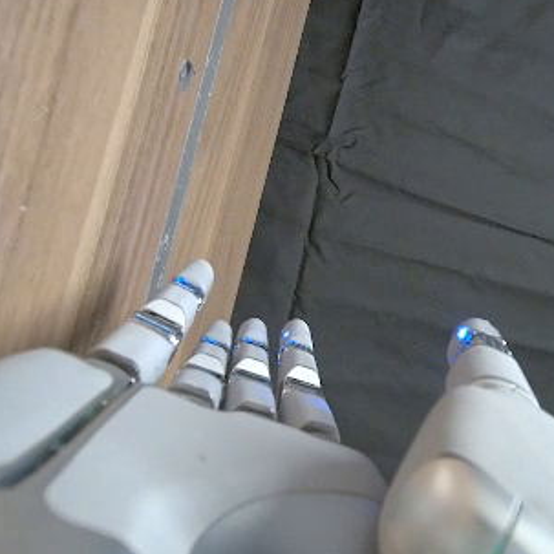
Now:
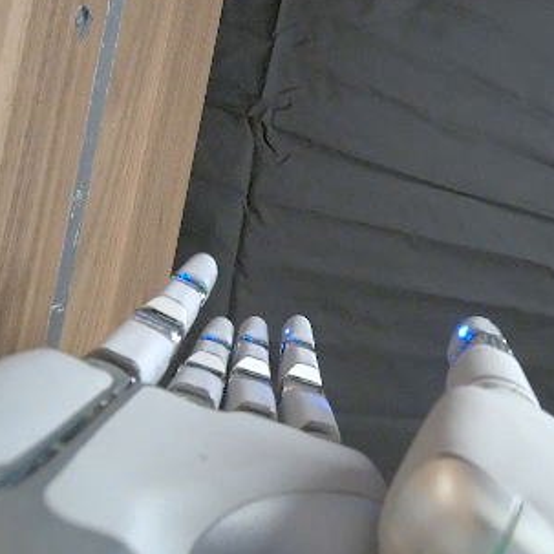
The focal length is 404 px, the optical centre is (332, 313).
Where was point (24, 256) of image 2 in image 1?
[115, 301]
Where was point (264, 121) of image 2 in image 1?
[329, 159]
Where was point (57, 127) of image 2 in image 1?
[155, 175]
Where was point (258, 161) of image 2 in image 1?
[321, 198]
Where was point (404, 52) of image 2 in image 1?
[472, 92]
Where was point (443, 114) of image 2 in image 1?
[510, 153]
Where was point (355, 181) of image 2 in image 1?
[416, 220]
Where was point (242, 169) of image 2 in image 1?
[305, 204]
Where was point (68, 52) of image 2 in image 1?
[171, 104]
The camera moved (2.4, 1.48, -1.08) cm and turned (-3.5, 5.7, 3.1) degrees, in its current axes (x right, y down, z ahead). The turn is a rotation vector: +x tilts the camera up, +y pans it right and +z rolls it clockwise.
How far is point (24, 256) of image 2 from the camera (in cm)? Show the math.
Same point in image 1: (115, 301)
Lens distortion: small
With the camera's turn undone = (115, 301) rotated by (3.5, -5.7, -3.1) degrees = (58, 288)
Parallax in x = 58 - 24 = 34 px
Pixels from centre = 58 - 332 = -274 px
Depth = (focal length · move right - pixels from centre · move ahead) / parallax = (404 · 2.4 - (-274) · (-1.08)) / 34 = (969.6 - 295.92) / 34 = 673.68 / 34 = 19.8 cm
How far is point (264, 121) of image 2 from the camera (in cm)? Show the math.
Same point in image 1: (329, 159)
Lens distortion: small, but non-square pixels can throw off triangulation
Depth ≈ 61.1 cm
